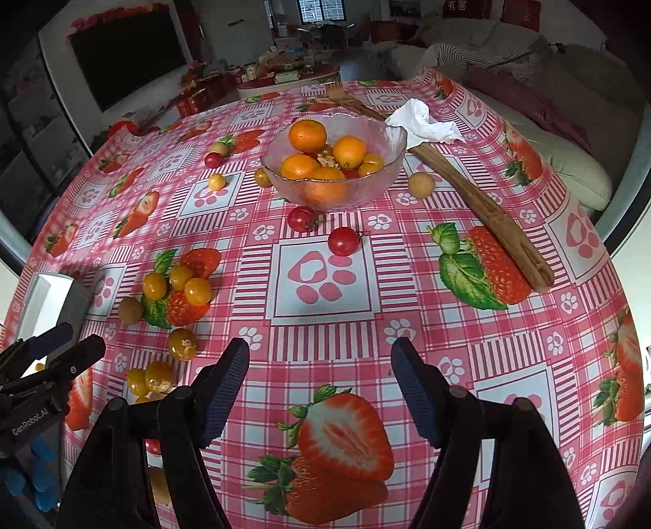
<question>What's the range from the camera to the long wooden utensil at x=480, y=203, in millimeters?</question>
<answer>It's roughly 184 mm from the lens.</answer>
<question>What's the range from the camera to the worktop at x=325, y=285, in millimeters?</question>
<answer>It's roughly 172 mm from the lens.</answer>
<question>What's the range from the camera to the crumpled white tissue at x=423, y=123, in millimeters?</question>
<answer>It's roughly 225 mm from the lens.</answer>
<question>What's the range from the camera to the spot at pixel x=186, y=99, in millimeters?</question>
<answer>It's roughly 2027 mm from the lens.</answer>
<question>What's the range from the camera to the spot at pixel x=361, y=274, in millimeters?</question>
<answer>It's roughly 172 mm from the lens.</answer>
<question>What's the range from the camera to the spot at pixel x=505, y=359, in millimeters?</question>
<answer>It's roughly 123 mm from the lens.</answer>
